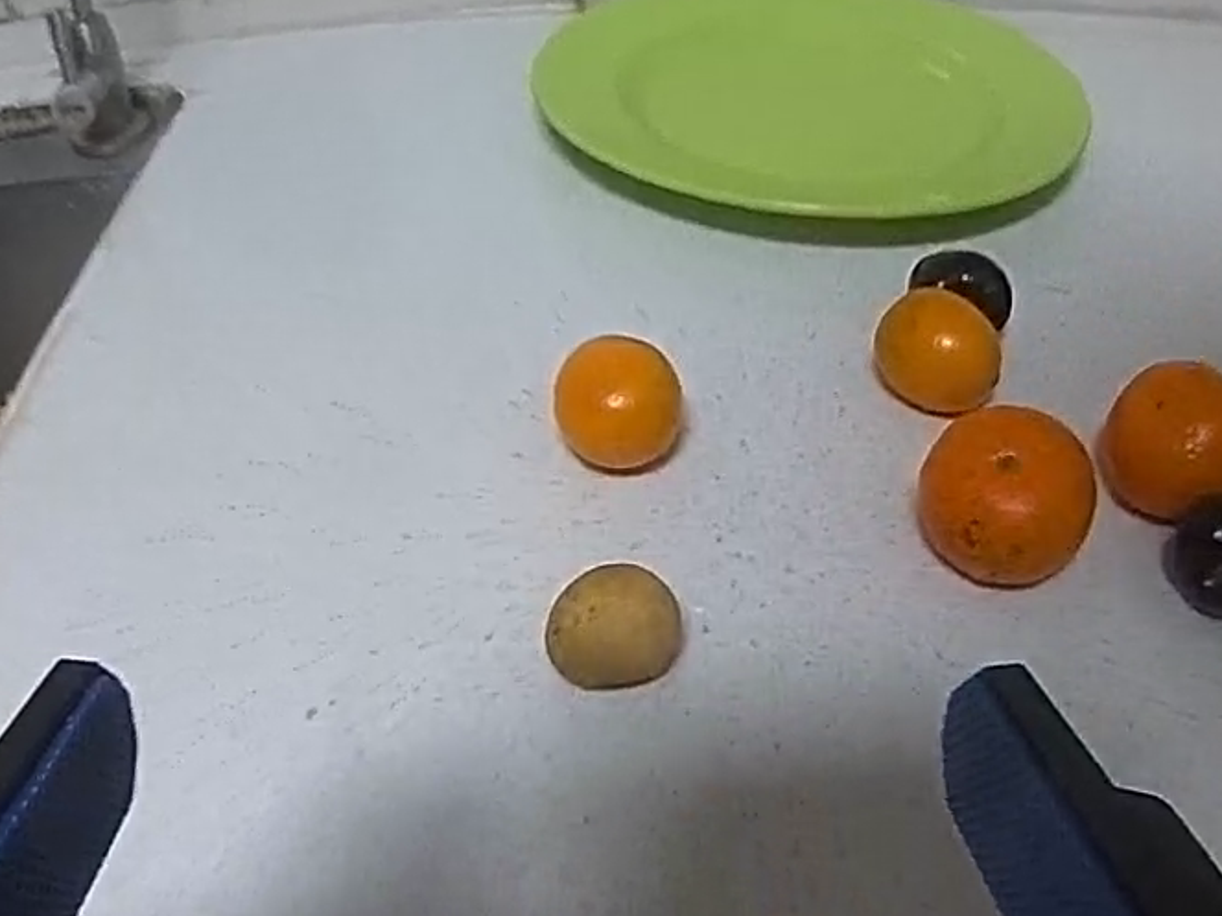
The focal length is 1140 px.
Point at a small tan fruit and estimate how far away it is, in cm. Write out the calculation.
Position in the image: (618, 627)
Endpoints: (546, 625), (682, 625)
Size in the image = 682 - 546 = 136 px
Physical size ≈ 2.8 cm
Depth = focal length · physical size / size in the image = 1140 · 2.8 / 136 = 23.5 cm
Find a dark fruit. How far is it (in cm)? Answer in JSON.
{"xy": [1221, 551], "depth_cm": 22.3}
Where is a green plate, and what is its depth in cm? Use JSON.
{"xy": [782, 94], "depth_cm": 44.3}
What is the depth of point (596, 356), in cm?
27.7
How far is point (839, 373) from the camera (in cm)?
31.1
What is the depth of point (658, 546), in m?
0.266
